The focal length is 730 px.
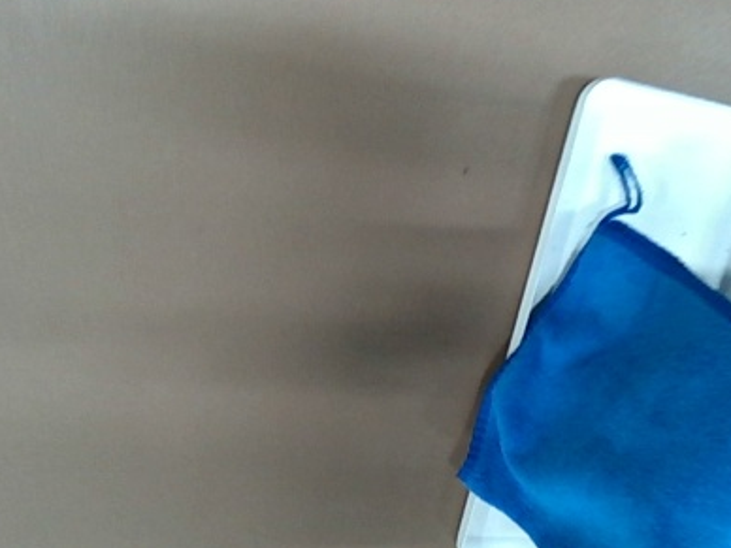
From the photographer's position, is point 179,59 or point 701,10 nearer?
point 179,59

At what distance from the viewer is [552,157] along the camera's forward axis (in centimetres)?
31.1

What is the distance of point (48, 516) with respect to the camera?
323 millimetres

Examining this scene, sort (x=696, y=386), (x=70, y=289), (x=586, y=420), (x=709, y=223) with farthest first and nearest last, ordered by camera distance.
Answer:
(x=709, y=223) → (x=70, y=289) → (x=586, y=420) → (x=696, y=386)

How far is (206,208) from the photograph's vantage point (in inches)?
11.58

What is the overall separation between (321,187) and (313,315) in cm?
5.5

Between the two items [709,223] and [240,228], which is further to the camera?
[709,223]

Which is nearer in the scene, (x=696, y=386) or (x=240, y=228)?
(x=696, y=386)

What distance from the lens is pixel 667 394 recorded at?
24.0cm

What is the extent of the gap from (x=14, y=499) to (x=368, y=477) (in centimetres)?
15.6

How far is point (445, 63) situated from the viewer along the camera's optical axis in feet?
0.958

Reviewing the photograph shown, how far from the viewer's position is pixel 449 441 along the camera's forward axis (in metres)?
0.347

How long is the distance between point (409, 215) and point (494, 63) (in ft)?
0.227

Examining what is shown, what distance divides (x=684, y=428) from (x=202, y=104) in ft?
0.681

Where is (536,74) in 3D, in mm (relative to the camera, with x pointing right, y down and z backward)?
(69, -80, -299)

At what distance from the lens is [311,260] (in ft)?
1.011

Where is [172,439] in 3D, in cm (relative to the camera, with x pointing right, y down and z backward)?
(-8.5, 7.3, -32.2)

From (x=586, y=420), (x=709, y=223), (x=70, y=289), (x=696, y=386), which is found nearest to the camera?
(x=696, y=386)

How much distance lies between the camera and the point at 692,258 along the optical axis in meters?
0.331

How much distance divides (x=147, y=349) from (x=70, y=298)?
0.036 metres

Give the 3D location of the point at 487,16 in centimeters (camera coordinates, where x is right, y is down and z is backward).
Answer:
(4.7, -9.9, -28.9)

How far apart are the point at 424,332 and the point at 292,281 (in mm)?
64

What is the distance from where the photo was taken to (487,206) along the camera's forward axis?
1.028 feet
